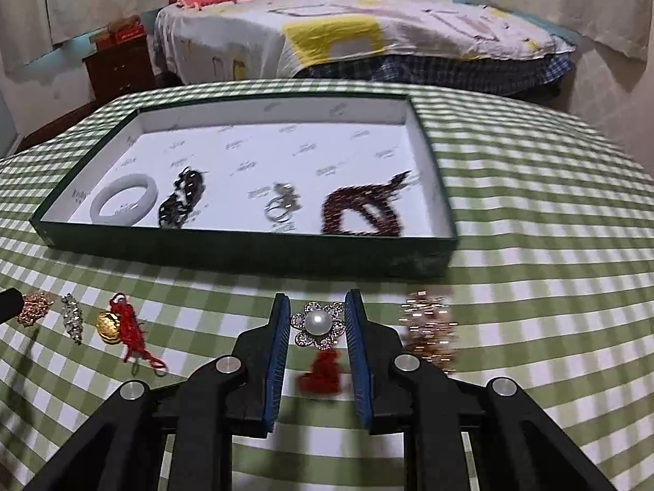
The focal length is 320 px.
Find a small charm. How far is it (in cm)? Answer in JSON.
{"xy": [320, 325], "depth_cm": 12.0}
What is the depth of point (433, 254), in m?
0.168
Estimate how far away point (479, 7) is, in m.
1.203
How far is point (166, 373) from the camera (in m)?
0.146
